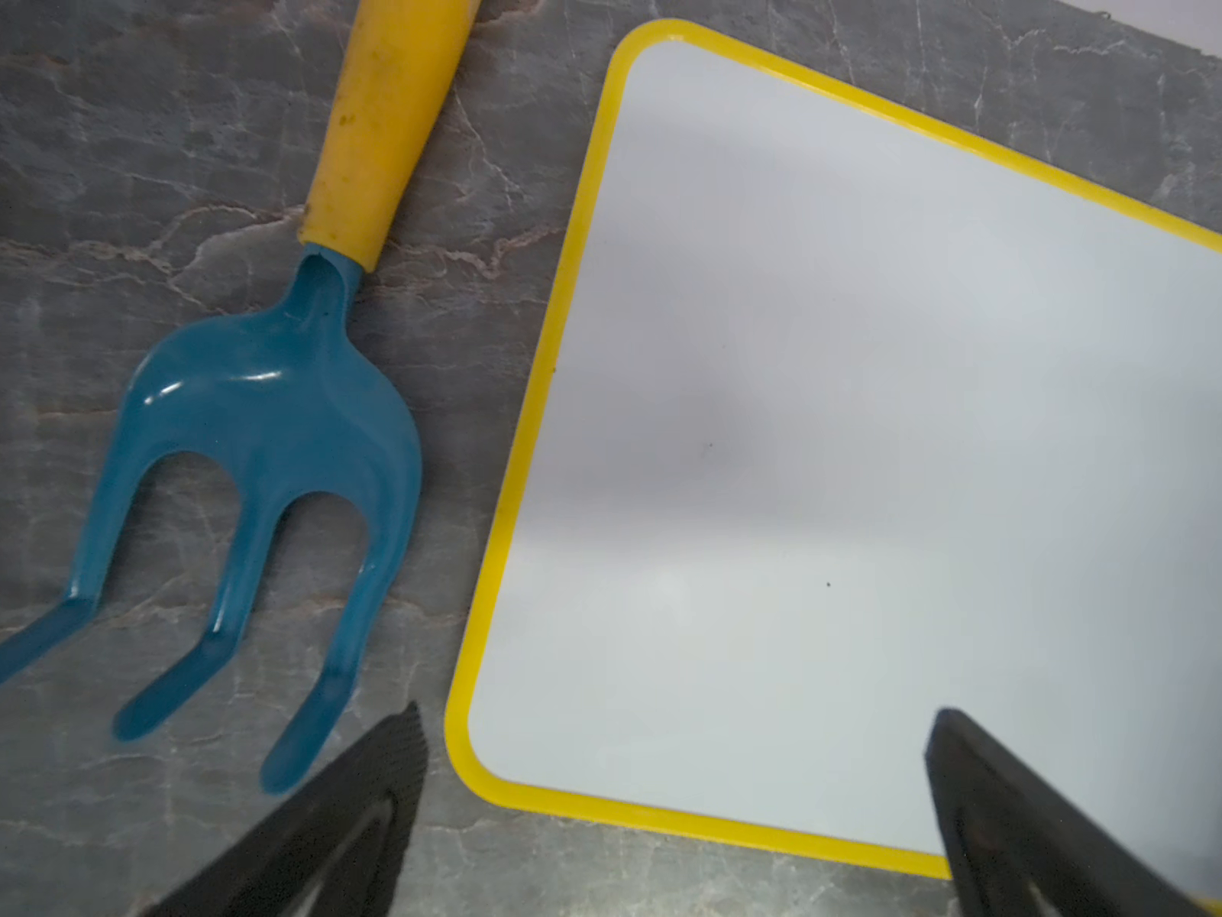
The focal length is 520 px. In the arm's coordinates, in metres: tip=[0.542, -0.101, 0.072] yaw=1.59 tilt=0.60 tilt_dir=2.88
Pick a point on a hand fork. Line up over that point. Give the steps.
Hand fork: pixel (263, 444)
Spot straight below the gripper: (629, 666)
Error right in the image ≈ -0.092 m
Error up in the image ≈ 0.056 m
Image right, in the arm's axes = (cos(yaw), sin(yaw)) = (cos(1.59), sin(1.59)) = (-0.019, 1.000)
Image up, in the arm's axes = (-sin(yaw), cos(yaw)) = (-1.000, -0.019)
Move = error right × image right + error up × image up = -0.092 × (-0.019, 1.000) + 0.056 × (-1.000, -0.019) = (-0.054, -0.093) m
Goal = tip + move = (0.542, -0.101) + (-0.054, -0.093) = (0.488, -0.194) m
Length of the move = √((-0.054)² + (-0.093)²) = 0.108 m
Lined up before the move (within 0.02 m)? 0.108 ≥ 0.02, so no
